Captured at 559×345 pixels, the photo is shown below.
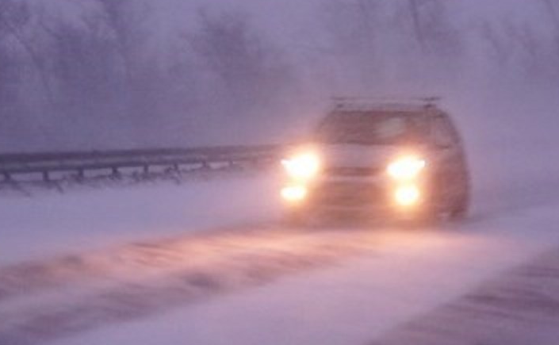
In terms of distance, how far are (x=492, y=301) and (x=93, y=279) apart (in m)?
4.07

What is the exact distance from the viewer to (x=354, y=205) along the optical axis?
22.3 m

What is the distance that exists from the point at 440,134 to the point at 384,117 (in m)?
0.95

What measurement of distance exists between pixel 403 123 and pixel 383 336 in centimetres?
1163

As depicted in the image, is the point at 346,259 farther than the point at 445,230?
No

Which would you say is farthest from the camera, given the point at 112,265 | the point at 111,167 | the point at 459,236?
the point at 111,167

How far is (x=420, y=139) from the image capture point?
23.3 metres

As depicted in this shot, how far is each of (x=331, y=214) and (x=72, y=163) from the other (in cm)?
1167

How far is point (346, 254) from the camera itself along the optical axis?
18709 millimetres

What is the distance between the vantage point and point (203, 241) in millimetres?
20131

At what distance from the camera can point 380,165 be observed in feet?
73.9

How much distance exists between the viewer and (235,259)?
17865mm

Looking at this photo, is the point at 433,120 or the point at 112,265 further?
the point at 433,120

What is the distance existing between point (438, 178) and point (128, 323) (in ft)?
35.5

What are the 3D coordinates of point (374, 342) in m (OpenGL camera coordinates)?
(0.71, -1.27, -11.90)

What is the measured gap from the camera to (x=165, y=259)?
700 inches

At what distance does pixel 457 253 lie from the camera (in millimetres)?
18988

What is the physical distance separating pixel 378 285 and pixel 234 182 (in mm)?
20505

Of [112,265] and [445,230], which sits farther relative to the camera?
[445,230]

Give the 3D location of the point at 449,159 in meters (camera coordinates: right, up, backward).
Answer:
(2.57, 0.19, -23.82)

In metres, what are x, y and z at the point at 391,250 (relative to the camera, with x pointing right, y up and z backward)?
(1.36, -0.94, -19.23)

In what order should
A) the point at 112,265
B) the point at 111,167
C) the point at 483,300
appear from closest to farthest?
the point at 483,300
the point at 112,265
the point at 111,167

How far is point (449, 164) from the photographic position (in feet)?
77.6
